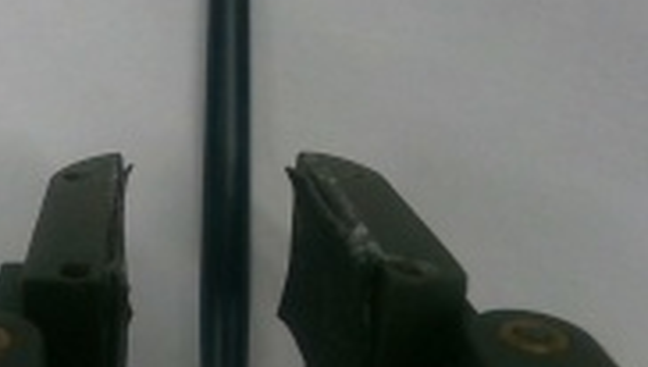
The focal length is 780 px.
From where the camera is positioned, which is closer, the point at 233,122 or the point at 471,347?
the point at 471,347

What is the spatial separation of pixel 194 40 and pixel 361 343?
0.068 meters

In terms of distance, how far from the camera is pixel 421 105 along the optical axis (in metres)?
0.136

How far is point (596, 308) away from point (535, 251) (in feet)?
0.046

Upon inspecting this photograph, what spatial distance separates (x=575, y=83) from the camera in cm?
14.1

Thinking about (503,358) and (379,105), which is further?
(379,105)

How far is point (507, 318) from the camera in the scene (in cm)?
8.1

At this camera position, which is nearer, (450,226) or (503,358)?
(503,358)

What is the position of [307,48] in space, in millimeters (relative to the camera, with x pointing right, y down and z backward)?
(-3, -22, -133)

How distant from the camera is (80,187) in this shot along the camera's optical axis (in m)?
0.093

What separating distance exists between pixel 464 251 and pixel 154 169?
0.176ft

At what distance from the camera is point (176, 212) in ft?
0.419

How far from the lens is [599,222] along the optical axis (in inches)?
5.57

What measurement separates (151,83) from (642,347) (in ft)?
0.307

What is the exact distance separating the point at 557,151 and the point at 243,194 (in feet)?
0.172

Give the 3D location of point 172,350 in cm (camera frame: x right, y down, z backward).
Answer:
(-2.5, 2.8, -12.7)

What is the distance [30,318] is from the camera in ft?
0.240

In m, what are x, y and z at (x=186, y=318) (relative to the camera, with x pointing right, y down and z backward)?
(-0.023, 0.023, -0.128)

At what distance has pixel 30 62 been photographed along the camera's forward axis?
124mm

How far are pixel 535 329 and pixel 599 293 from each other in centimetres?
6.6

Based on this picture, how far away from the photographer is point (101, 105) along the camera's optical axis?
4.95 inches
